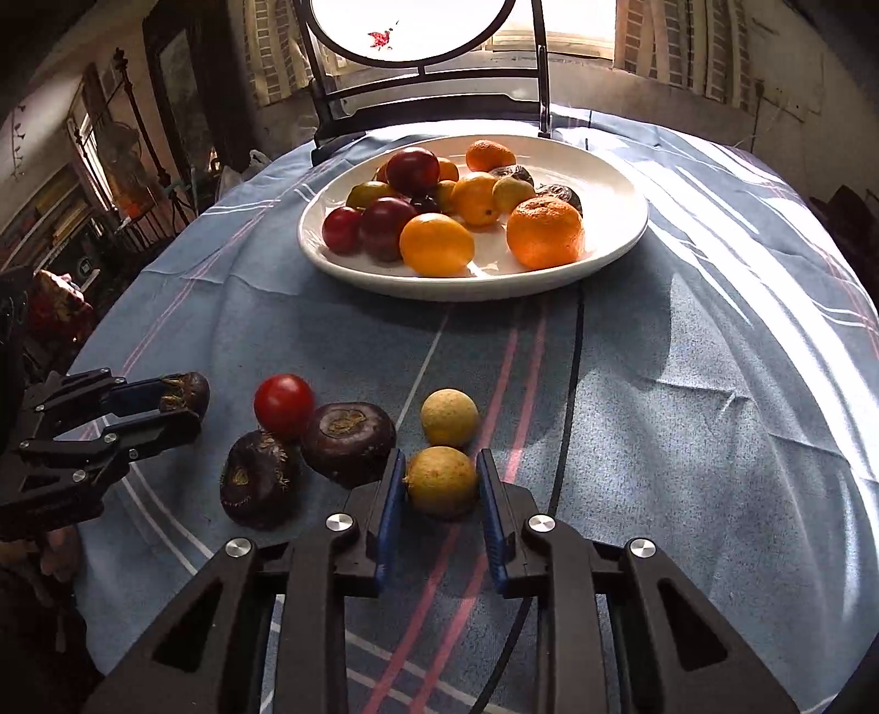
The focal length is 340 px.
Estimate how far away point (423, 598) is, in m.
0.101
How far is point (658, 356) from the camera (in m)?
0.144
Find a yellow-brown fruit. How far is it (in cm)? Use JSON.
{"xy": [441, 481], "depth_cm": 10.8}
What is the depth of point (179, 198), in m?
1.347
